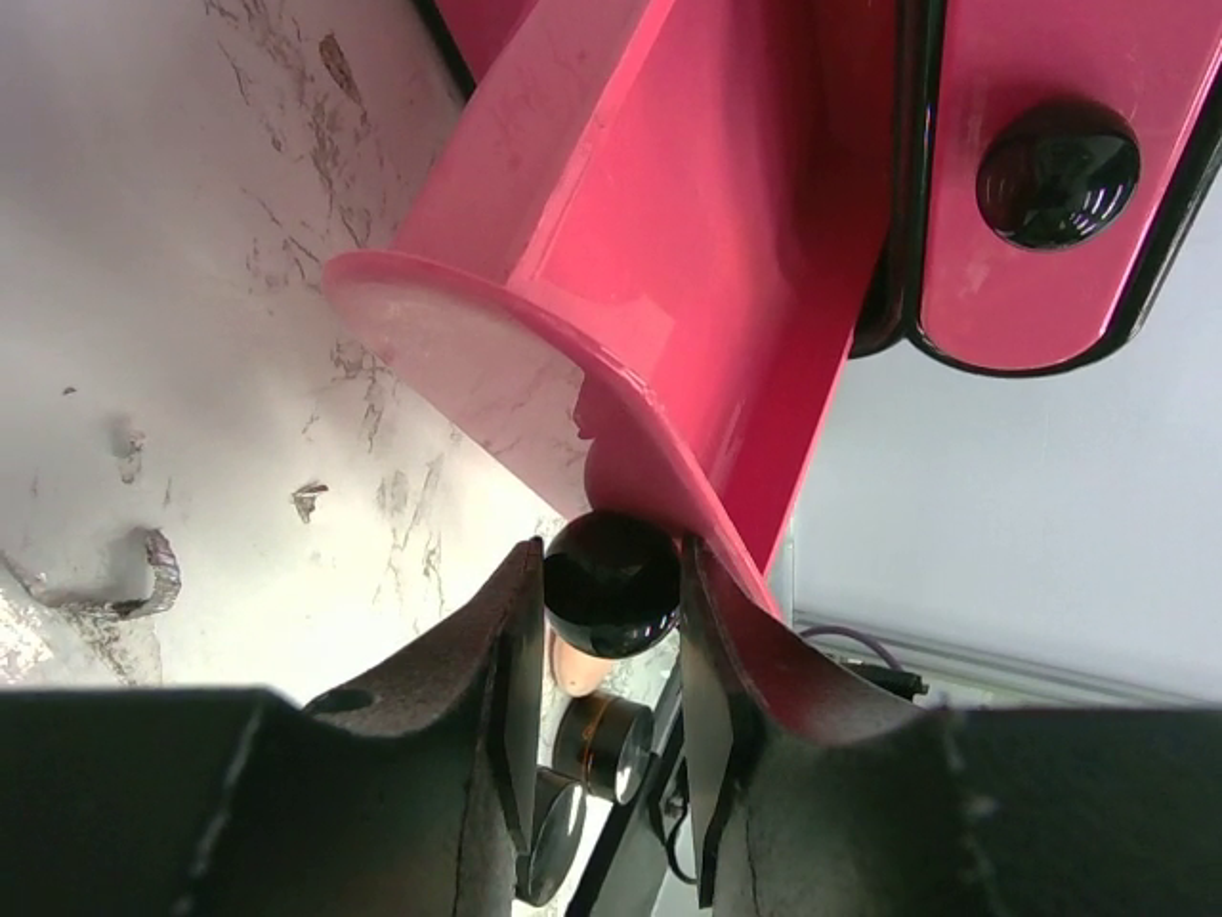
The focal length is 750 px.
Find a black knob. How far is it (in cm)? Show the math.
Position in the image: (1058, 172)
Endpoints: (1010, 127), (1108, 225)
Span in pixels = √((1108 − 1010)² + (225 − 127)²) = 139 px
Actual span ≈ 2.9 cm
Depth = focal length × actual span ÷ span in pixels = 750 × 2.9 ÷ 139 = 15.6 cm
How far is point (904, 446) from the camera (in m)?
0.723
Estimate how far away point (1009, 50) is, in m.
0.150
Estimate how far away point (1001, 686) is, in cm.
81.8
